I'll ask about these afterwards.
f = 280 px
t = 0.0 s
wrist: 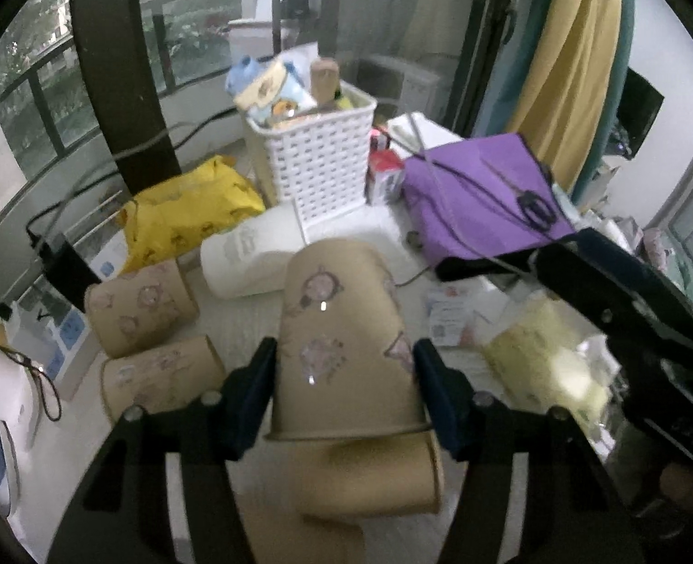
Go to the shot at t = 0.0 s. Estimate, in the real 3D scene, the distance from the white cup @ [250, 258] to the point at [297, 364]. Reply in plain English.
About 114 millimeters, straight-line.

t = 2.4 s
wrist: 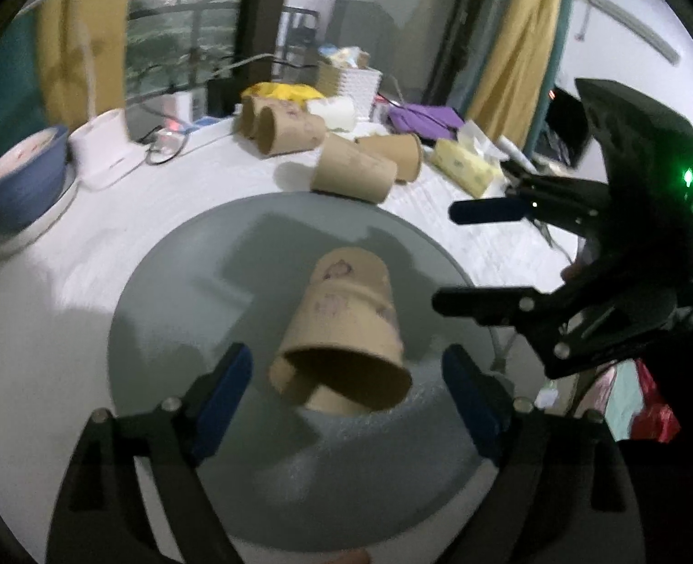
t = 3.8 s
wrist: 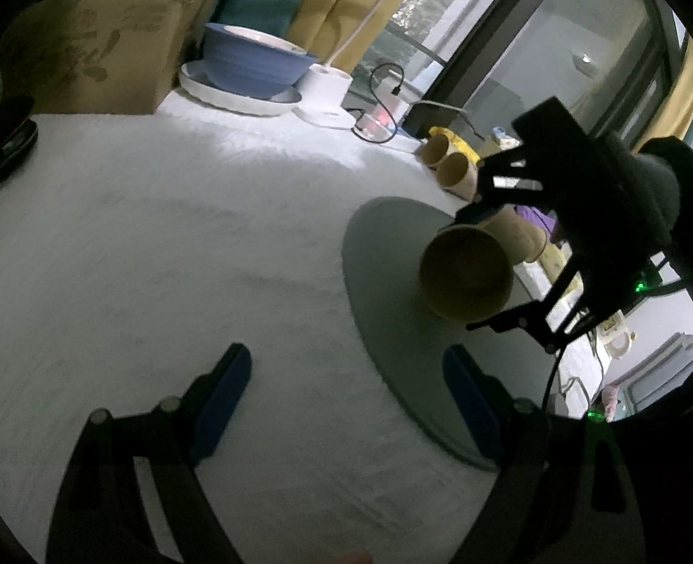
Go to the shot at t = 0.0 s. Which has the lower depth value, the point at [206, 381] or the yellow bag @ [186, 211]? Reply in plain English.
The point at [206, 381], it seems.

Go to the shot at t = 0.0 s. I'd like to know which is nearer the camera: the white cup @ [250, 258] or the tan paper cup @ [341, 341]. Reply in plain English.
The tan paper cup, by the look of it.

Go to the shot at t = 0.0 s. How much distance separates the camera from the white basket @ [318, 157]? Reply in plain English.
Depth: 205 millimeters.

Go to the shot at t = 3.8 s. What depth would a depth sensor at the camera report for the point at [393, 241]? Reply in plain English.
Estimated at 244 millimeters.

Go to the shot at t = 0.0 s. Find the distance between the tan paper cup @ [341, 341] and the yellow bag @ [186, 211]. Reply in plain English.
Close to 180 millimeters.

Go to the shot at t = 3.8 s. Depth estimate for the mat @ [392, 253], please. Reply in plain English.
Its depth is about 230 millimeters.

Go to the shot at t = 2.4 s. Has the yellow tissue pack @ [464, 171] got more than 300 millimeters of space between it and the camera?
Yes

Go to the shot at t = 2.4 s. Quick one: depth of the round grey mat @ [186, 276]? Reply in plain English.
Looks like 195 millimeters.

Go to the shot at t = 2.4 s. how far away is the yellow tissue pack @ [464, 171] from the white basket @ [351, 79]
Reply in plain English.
The distance is about 271 millimeters.

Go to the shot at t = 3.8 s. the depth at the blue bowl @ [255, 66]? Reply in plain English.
The blue bowl @ [255, 66] sits about 231 millimeters away.

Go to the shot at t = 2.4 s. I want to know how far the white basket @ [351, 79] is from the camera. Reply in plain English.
That's 420 millimeters.

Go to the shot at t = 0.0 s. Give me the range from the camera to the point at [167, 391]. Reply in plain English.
Close to 131 millimeters.

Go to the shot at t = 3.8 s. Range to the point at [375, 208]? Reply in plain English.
About 264 millimeters from the camera.

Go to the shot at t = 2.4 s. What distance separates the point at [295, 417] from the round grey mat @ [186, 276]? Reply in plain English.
Around 134 millimeters.

